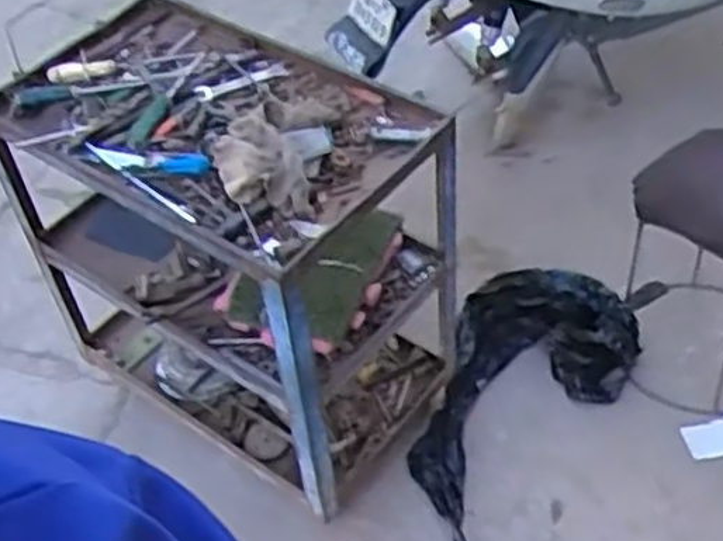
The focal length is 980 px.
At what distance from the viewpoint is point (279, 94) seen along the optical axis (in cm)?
158.5

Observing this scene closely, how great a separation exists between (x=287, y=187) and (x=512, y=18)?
1.19 m

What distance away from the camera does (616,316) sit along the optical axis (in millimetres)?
2020

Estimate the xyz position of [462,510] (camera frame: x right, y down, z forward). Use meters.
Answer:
(0.189, 0.452, 1.848)

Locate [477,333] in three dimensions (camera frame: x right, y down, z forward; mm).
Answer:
(242, 132, 2049)

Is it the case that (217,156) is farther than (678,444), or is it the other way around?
(678,444)

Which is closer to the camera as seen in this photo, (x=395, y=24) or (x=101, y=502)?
(x=101, y=502)

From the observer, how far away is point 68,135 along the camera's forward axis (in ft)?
4.98

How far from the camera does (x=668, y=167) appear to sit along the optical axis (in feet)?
5.70

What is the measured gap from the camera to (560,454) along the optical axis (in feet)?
6.45

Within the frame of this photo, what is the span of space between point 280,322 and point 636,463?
0.92m

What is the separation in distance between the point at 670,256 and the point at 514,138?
59.4 cm

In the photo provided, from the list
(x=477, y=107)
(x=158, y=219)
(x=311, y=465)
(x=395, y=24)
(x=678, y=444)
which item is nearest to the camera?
(x=158, y=219)

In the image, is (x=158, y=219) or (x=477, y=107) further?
(x=477, y=107)

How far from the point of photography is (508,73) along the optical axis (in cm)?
245.4

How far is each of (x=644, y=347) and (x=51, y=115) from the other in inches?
50.58

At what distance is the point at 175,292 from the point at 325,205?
0.45 m

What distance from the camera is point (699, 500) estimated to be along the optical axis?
1857 mm

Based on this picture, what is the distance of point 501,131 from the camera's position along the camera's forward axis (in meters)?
2.52

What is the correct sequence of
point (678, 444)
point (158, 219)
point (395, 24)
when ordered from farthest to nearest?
point (395, 24) → point (678, 444) → point (158, 219)

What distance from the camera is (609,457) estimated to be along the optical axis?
1.95 meters

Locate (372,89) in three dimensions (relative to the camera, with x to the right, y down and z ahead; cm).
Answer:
(1.7, -29.6, 160.0)

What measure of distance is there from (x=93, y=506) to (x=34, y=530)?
1.3 centimetres
